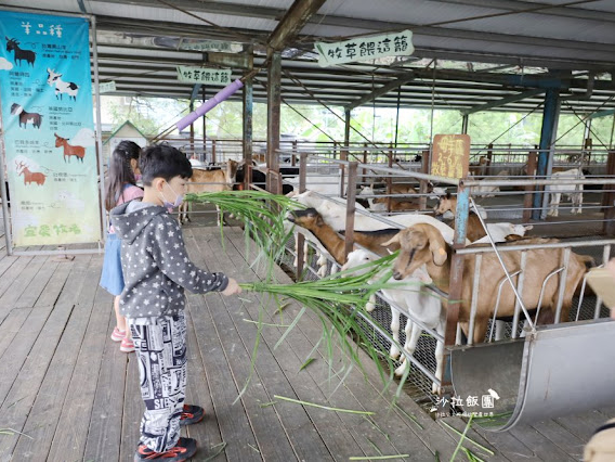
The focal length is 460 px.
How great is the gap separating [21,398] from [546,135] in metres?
9.13

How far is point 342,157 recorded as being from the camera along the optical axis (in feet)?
33.1

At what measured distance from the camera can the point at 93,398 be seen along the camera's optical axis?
8.13 feet

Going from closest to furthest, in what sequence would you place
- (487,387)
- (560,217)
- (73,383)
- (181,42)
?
(487,387)
(73,383)
(181,42)
(560,217)

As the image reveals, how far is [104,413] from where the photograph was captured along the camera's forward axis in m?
2.34

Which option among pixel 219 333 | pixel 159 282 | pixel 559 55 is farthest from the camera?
pixel 559 55

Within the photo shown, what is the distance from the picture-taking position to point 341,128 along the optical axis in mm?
29319

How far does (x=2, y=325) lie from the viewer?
3354 mm

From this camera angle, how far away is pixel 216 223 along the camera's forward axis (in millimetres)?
7571

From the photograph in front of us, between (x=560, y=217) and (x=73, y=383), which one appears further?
(x=560, y=217)

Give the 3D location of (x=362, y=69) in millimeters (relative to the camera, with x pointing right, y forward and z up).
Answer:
(1010, 8478, 2978)

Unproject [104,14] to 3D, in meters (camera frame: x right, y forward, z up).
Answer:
(-2.32, 5.18, 2.47)

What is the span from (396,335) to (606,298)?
2092 millimetres

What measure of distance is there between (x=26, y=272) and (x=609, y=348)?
4902mm

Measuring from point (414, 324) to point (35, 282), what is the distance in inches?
139

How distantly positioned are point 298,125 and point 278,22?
82.1ft

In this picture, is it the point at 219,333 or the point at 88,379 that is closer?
the point at 88,379

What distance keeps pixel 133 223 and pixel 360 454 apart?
1425 millimetres

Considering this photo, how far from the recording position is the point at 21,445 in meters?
2.10

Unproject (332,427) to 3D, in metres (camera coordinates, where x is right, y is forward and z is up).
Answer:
(0.13, 2.27, -0.97)

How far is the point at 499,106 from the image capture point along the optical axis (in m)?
14.5

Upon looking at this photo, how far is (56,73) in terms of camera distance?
4.64 metres

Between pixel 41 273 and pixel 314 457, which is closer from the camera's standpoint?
pixel 314 457
